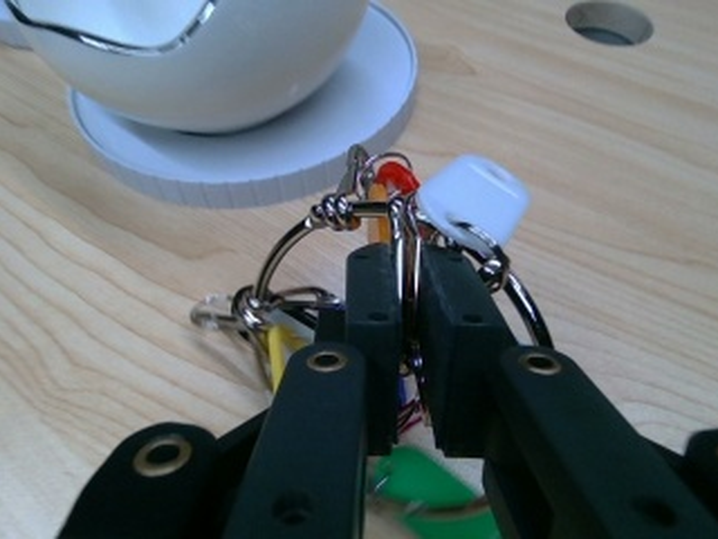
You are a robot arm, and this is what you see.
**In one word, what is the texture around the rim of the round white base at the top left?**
Ridged

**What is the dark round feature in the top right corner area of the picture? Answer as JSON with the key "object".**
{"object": "hole in the tabletop"}

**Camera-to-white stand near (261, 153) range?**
205 millimetres

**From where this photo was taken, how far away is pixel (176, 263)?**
191 millimetres

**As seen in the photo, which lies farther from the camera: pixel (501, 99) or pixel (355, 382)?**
pixel (501, 99)

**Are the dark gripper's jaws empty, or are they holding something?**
The jaws are holding something metal.

